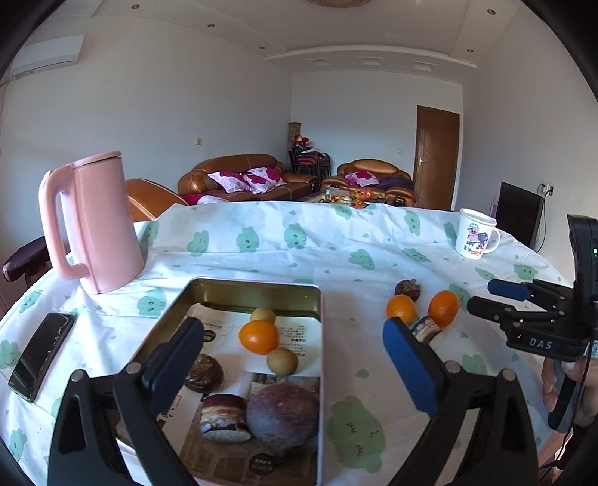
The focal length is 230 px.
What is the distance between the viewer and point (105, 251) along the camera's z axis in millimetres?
265

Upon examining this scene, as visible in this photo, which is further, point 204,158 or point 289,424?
point 204,158

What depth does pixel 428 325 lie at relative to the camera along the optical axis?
19.6 centimetres

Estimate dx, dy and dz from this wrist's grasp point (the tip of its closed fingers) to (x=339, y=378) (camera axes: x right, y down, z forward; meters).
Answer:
(0.042, 0.076, 0.052)

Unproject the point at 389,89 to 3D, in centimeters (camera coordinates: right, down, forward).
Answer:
(185.2, -317.5, 321.5)

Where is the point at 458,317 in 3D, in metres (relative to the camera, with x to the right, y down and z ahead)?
(0.224, 0.083, 0.241)

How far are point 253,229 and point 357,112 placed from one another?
4.45 metres

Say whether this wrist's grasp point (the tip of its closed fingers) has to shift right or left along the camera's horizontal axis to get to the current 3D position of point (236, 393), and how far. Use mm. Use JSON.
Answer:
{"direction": "left", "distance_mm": 48}

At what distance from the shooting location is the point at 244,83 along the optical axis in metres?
2.85

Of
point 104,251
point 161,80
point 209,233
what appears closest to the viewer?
point 104,251

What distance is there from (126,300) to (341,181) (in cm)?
357.2

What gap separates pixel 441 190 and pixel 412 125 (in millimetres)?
1355

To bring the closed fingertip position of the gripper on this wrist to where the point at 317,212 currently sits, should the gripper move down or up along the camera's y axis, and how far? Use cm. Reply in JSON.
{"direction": "up", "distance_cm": 12.4}

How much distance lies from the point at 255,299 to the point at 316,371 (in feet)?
0.35

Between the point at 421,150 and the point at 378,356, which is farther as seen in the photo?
the point at 421,150

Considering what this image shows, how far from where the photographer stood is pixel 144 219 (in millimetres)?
1018

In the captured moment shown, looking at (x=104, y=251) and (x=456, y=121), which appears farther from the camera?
(x=456, y=121)

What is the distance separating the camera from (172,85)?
1.86 metres

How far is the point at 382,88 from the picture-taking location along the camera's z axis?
326.3 centimetres

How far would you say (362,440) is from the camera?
0.409 ft

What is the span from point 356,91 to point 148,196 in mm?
4302

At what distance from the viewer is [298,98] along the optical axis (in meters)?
4.04

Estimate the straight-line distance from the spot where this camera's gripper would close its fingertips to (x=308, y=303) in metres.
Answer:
0.12

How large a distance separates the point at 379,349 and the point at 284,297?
0.389ft

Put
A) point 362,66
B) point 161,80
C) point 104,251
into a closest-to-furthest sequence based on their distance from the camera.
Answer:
point 104,251
point 161,80
point 362,66

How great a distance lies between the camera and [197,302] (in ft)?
0.85

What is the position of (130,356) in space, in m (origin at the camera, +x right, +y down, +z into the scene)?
(-0.169, 0.105, 0.177)
